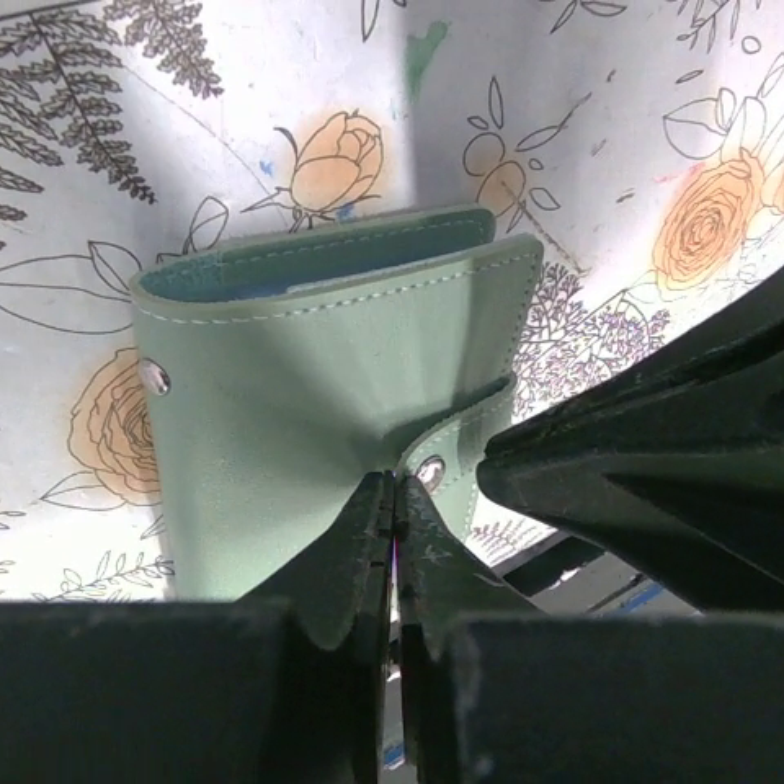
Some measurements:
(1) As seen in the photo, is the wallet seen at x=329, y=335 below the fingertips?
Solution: no
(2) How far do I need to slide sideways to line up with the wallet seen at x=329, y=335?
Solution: left by 1.0 centimeters
